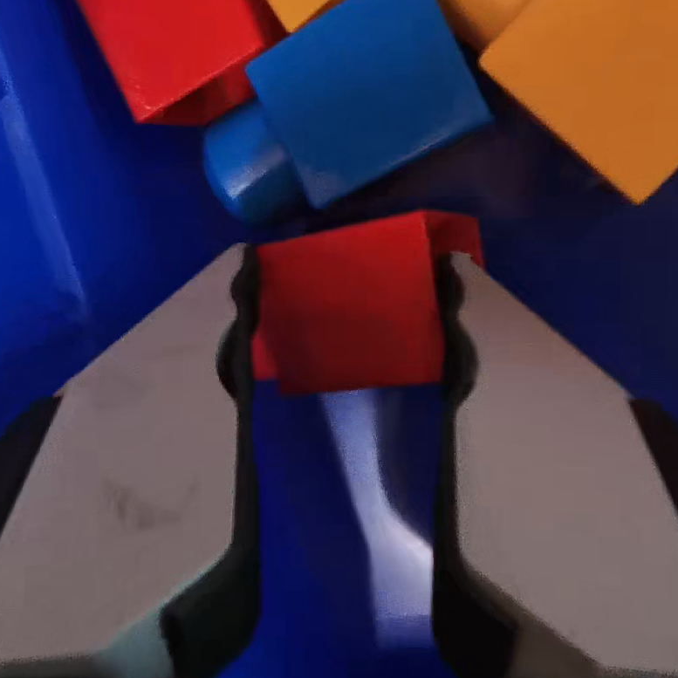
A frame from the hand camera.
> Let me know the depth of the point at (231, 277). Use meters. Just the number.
0.119
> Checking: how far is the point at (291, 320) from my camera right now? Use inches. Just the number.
5.5
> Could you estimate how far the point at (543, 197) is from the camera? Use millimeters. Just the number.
154
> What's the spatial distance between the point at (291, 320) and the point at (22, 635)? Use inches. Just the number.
3.2
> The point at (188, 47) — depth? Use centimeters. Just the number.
13.6
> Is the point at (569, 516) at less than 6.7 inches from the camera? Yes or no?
Yes
